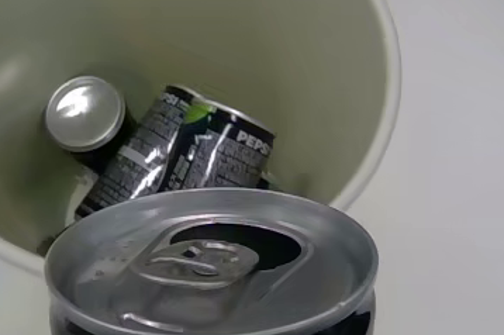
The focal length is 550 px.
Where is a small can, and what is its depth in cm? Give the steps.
Position in the image: (90, 120)
Opposite edges: (55, 93), (122, 142)
Size in the image = sqrt((122 - 55)**2 + (142 - 93)**2) = 83 px
Real size ~ 5.1 cm
Depth = focal length * real size / size in the image = 550 * 5.1 / 83 = 33.8 cm
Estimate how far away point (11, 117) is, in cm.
31.6
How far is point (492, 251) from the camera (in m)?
0.446
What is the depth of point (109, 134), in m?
0.346
